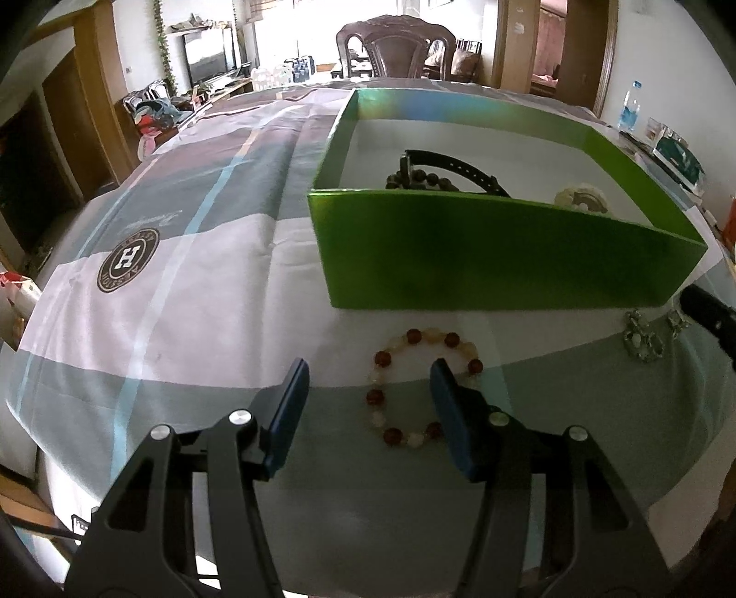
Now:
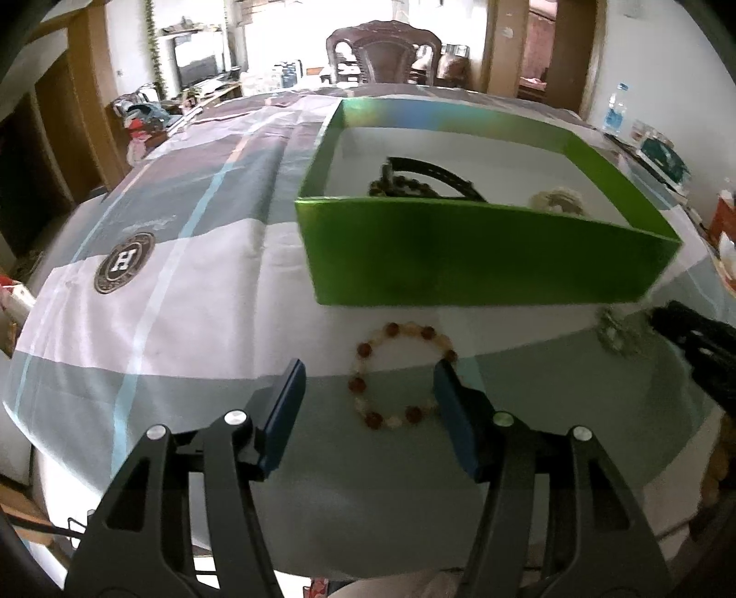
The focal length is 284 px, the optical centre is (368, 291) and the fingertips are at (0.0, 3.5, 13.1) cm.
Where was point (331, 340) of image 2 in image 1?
[346, 346]
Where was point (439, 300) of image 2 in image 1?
[461, 304]
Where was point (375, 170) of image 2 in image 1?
[392, 163]
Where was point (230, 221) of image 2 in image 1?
[238, 216]
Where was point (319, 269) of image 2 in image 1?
[333, 267]
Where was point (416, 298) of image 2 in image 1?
[437, 302]
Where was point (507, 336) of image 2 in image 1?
[532, 344]
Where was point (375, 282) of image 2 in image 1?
[389, 282]
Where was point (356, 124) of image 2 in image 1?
[371, 116]
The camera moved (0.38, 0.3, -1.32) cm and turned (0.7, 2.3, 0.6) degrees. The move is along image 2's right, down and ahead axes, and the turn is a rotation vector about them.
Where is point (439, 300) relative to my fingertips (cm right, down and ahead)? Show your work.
In image 1: (461, 304)
Lens distortion: too large to triangulate
Depth by eye ≈ 16.0 cm
Right of the camera = (x - centre x) * depth / focal length = (439 - 368) * 16.0 / 284 = 4.0 cm
Down from the camera = (y - centre y) * depth / focal length = (300 - 291) * 16.0 / 284 = 0.5 cm
From the fingertips = (right, down, depth) - fingertips = (4.0, 0.5, 16.0) - (0.0, 3.5, 13.1) = (4.0, -3.0, 2.9) cm
If I closed now, would that point be between the fingertips? no
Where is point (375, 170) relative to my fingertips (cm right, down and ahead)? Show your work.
In image 1: (392, 163)
Lens distortion: small
Without the rotation = (392, 163) rotated by (-0.7, -2.3, -0.6) degrees = (379, 167)
Shift in x = 379 - 375 = 4 px, too small to triangulate
Depth by eye ≈ 26.6 cm
Right of the camera ≈ 0.6 cm
Down from the camera ≈ -12.2 cm
From the fingertips = (right, down, depth) - fingertips = (0.6, -12.2, 26.6) - (0.0, 3.5, 13.1) = (0.6, -15.7, 13.5) cm
If I closed now, would that point be between the fingertips? no
